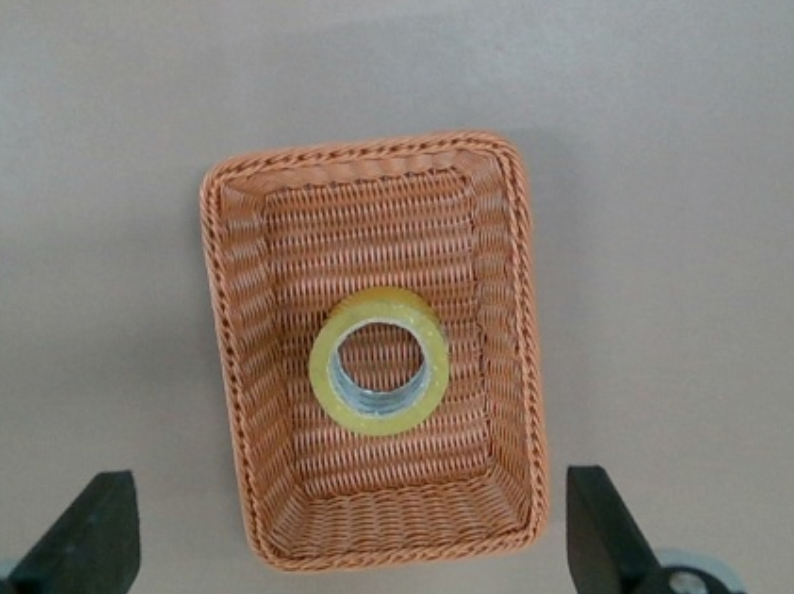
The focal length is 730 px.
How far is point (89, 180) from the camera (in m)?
0.603
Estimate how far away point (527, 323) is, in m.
0.556
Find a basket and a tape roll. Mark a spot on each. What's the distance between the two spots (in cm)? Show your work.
Basket: at (310, 227), depth ≈ 60.6 cm
Tape roll: at (372, 412), depth ≈ 58.1 cm
Difference across the image ≈ 15.6 cm
Depth difference = 60.6 − 58.1 = 2.5 cm
Straight-line distance = √(difference across the image² + depth difference²) = √(15.6² + 2.5²) = 15.8 cm
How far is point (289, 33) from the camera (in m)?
0.585
